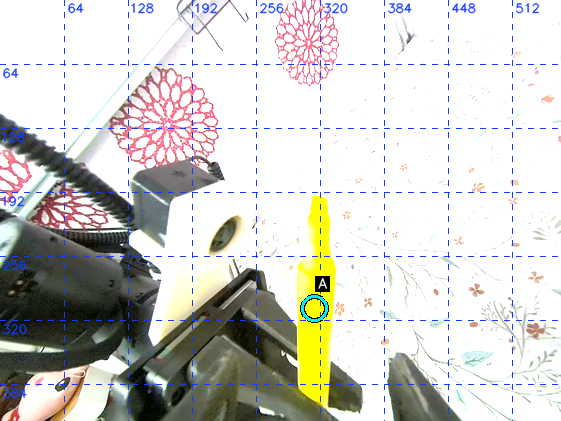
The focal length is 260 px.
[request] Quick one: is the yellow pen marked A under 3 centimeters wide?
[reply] Yes.
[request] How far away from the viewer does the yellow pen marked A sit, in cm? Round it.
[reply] 10 centimeters.
